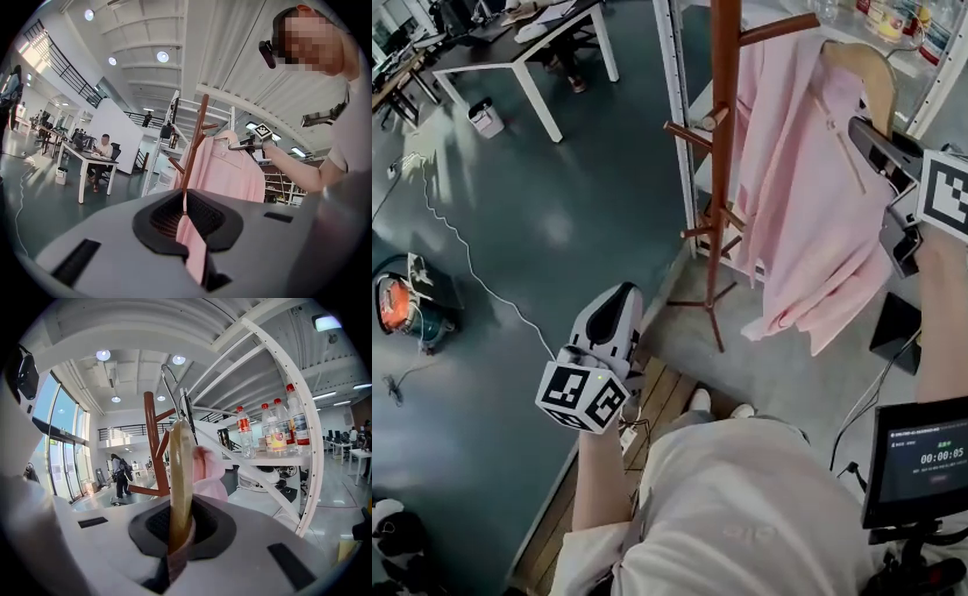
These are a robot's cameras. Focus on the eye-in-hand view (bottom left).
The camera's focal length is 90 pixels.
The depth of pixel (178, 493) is 7.9 centimeters.
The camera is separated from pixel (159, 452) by 21.6 centimeters.
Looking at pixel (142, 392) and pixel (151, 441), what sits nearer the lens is pixel (151, 441).
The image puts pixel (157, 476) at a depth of 23.2 centimeters.
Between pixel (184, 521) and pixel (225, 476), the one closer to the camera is pixel (184, 521).
